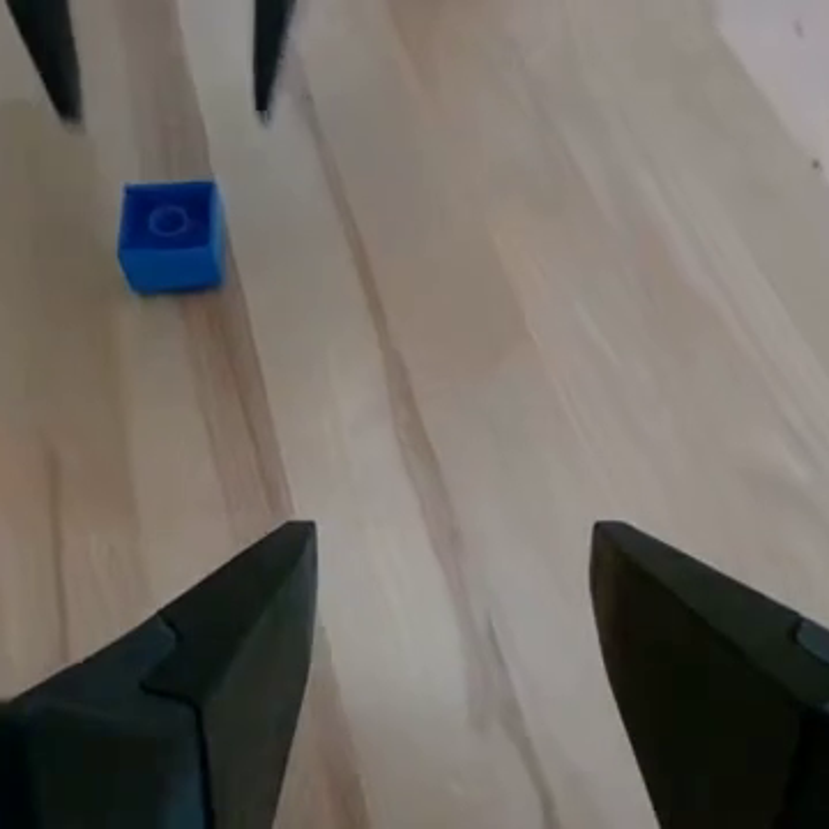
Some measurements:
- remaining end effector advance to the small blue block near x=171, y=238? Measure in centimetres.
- 15.8 centimetres
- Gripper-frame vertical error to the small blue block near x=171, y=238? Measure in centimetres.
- up 2.4 centimetres
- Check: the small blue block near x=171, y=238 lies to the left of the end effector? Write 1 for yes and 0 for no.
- 1
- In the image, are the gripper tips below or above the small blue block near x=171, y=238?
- below
